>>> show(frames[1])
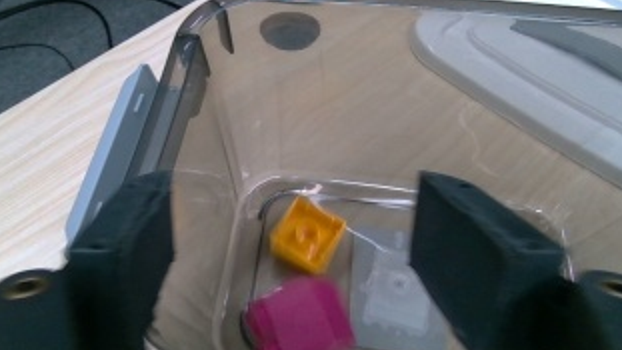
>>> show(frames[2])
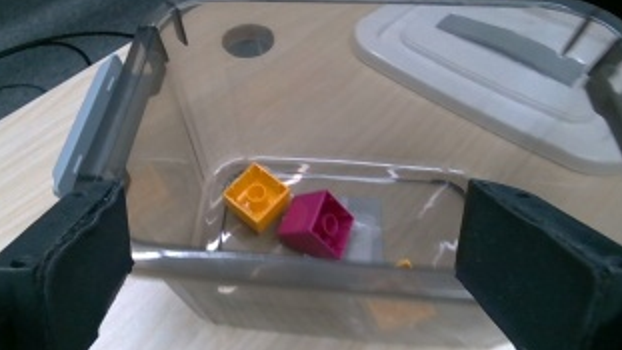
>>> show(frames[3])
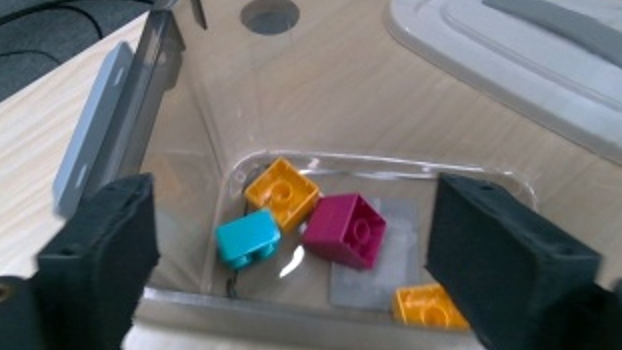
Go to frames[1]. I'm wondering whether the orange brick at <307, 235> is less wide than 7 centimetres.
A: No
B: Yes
B
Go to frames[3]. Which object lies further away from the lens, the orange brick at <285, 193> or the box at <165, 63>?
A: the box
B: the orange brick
B
